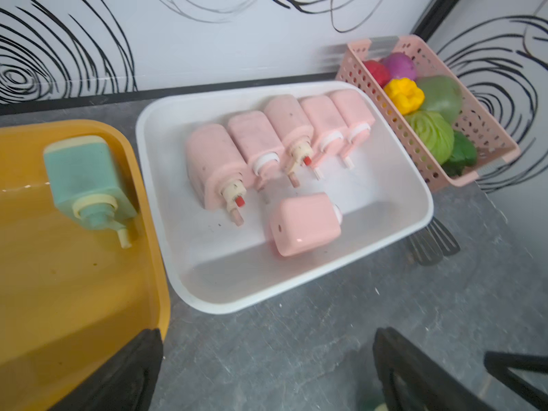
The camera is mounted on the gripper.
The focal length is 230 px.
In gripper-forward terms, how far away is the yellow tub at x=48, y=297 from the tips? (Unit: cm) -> 10.8 centimetres
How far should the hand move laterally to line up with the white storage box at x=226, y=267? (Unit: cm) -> left by 4.9 centimetres
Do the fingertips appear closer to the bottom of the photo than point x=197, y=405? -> no
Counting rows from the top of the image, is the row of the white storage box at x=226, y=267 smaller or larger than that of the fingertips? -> smaller
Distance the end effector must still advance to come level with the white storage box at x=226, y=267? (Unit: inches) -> 6.4 inches
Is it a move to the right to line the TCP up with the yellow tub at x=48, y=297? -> no
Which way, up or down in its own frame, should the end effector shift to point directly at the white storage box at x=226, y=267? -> down
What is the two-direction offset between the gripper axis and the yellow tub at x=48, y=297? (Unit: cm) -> left by 22.2 centimetres, down by 9.4 centimetres
